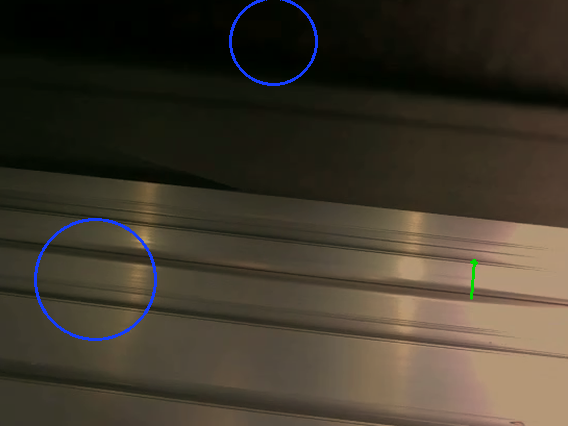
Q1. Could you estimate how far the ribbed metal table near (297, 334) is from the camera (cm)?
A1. 20.4 centimetres

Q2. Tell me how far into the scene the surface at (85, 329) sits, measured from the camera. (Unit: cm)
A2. 20.8 centimetres

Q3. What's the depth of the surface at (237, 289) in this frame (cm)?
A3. 21.5 centimetres

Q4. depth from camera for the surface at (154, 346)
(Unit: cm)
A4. 20.4 centimetres

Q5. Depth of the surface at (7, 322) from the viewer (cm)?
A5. 20.9 centimetres

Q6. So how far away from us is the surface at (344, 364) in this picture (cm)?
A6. 20.0 centimetres

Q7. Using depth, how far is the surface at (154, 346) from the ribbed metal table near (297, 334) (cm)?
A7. 7.1 centimetres

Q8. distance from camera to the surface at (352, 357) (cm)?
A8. 20.1 centimetres

